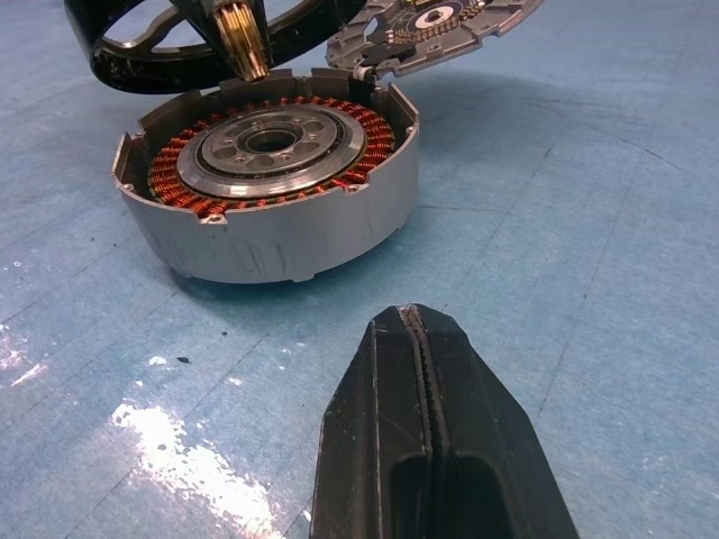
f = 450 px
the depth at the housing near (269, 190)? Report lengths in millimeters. About 127 mm.
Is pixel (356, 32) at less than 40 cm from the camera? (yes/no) yes
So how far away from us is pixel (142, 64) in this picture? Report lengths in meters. 0.160 m from the camera.
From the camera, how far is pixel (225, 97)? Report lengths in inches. I'd say 6.9 in.
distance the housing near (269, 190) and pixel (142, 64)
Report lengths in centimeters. Straight line: 8.1 cm.
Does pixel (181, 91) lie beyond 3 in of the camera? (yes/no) yes
